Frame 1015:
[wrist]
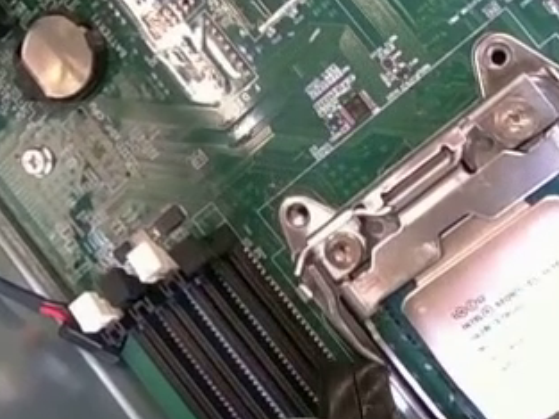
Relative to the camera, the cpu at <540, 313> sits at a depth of 144 millimetres.
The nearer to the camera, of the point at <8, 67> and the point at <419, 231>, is the point at <419, 231>.
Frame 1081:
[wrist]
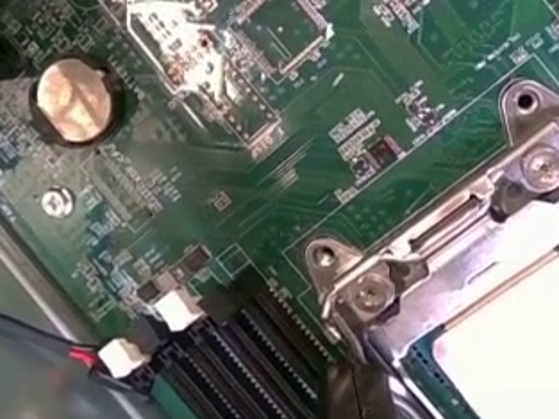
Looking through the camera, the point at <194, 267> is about 172 millimetres away.
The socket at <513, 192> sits 144 millimetres from the camera.
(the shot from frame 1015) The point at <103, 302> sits 165 millimetres from the camera.
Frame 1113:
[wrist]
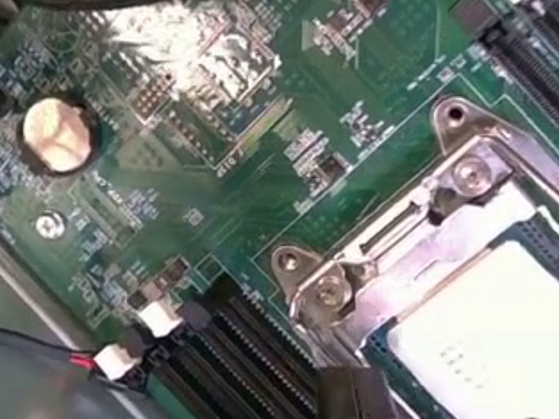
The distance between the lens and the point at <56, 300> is 209 millimetres.
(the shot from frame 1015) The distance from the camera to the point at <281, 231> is 166 millimetres.
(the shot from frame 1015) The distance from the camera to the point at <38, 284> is 181 millimetres.
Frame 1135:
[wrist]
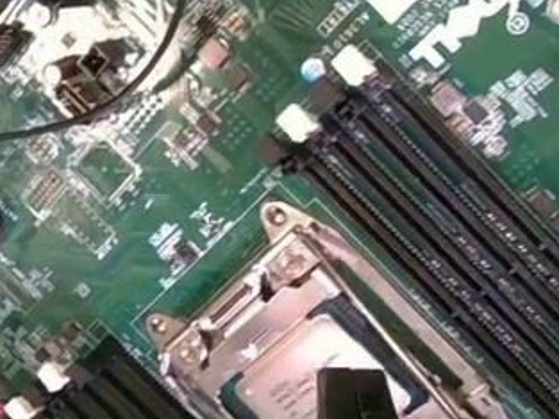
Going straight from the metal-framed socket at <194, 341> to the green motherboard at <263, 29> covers 97 millimetres.
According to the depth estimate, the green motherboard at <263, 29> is 187 millimetres from the camera.
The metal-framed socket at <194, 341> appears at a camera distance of 218 millimetres.
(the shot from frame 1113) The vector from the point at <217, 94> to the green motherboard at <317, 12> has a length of 32 millimetres.
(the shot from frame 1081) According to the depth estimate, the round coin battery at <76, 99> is 167 millimetres from the camera.
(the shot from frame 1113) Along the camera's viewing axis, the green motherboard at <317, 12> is 163 millimetres out.
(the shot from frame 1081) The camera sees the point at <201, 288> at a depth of 175 millimetres.
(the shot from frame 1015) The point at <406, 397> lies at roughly 162 millimetres from the camera.
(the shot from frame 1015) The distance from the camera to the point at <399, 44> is 151 millimetres.
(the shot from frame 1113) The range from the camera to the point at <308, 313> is 182 millimetres.
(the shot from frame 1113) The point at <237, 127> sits 177 millimetres from the camera.
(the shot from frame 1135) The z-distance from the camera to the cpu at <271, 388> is 213 millimetres.
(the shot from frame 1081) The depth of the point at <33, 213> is 184 millimetres.
